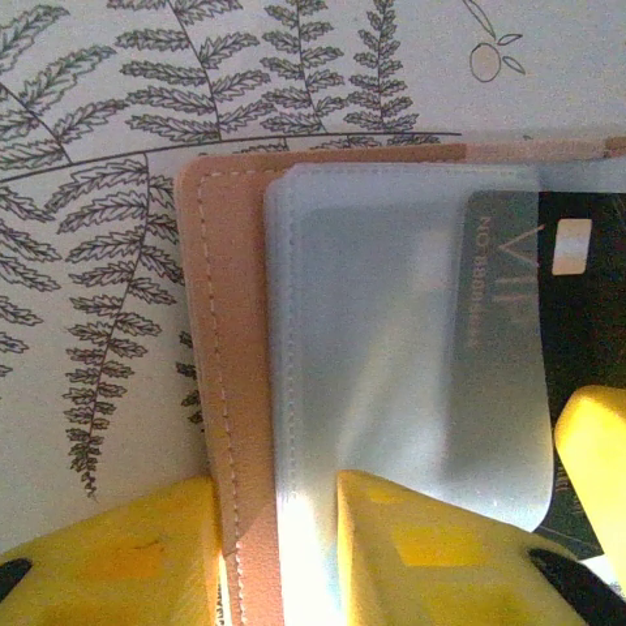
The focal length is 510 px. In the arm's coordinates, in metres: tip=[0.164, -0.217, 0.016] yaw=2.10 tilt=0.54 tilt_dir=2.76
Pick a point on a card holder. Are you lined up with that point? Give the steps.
Card holder: pixel (218, 365)
Where the gripper would land: (277, 499)
Offset right in the picture ≈ -0.011 m
Offset up in the picture ≈ 0.027 m
Picture right, in the arm's axes = (cos(yaw), sin(yaw)) = (cos(2.10), sin(2.10)) = (-0.505, 0.863)
Picture up, in the arm's axes = (-sin(yaw), cos(yaw)) = (-0.863, -0.505)
Move = offset right × picture right + offset up × picture up = -0.011 × (-0.505, 0.863) + 0.027 × (-0.863, -0.505) = (-0.018, -0.023) m
Goal = tip + move = (0.164, -0.217) + (-0.018, -0.023) = (0.146, -0.240) m
Distance to move = √((-0.018)² + (-0.023)²) = 0.029 m
Lined up (within 0.02 m)? 0.029 ≥ 0.02, so no
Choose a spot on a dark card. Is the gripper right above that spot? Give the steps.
Dark card: pixel (616, 300)
Where the gripper would land: (277, 499)
Offset right in the picture ≈ 0.074 m
Offset up in the picture ≈ 0.034 m
Picture right, in the arm's axes = (cos(yaw), sin(yaw)) = (cos(2.10), sin(2.10)) = (-0.505, 0.863)
Picture up, in the arm's axes = (-sin(yaw), cos(yaw)) = (-0.863, -0.505)
Move = offset right × picture right + offset up × picture up = 0.074 × (-0.505, 0.863) + 0.034 × (-0.863, -0.505) = (-0.067, 0.047) m
Goal = tip + move = (0.164, -0.217) + (-0.067, 0.047) = (0.097, -0.170) m
Distance to move = √((-0.067)² + 0.047²) = 0.082 m
Lined up (within 0.02 m)? 0.082 ≥ 0.02, so no
